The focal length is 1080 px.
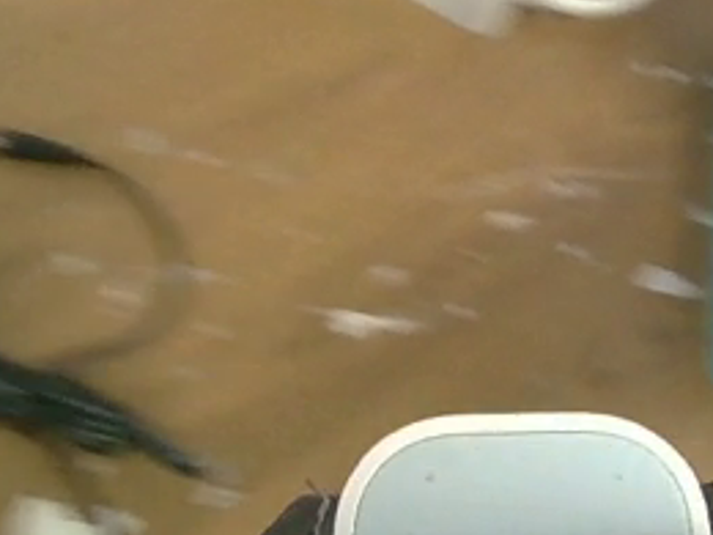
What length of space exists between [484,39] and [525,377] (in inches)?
5.04

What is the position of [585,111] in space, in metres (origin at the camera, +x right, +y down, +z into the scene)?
(0.086, -0.058, 0.394)

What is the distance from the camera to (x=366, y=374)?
0.34 metres

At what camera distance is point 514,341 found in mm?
352

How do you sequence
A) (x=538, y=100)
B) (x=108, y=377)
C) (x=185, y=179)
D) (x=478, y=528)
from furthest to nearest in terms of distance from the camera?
(x=538, y=100) → (x=185, y=179) → (x=108, y=377) → (x=478, y=528)

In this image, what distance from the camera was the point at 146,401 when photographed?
31.7cm

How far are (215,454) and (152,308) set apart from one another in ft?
0.15

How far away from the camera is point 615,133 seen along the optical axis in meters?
0.39

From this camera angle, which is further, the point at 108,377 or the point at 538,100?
the point at 538,100

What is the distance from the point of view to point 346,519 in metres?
0.09

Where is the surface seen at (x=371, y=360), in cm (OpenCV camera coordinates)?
(0.6, 2.8, 33.8)

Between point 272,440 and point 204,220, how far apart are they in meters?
0.07

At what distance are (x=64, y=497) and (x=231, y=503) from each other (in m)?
0.04

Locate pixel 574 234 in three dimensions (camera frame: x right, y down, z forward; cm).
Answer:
(7.7, -1.1, 37.3)

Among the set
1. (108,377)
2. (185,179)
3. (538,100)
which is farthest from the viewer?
(538,100)

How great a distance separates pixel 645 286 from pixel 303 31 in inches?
5.88

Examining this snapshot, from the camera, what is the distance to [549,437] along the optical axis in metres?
0.08

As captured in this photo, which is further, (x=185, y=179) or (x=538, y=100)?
(x=538, y=100)

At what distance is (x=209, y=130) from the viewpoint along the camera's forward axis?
351 millimetres

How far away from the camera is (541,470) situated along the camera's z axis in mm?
84

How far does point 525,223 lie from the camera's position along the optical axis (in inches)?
14.54

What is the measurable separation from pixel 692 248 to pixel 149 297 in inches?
7.53

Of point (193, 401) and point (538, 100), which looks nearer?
point (193, 401)
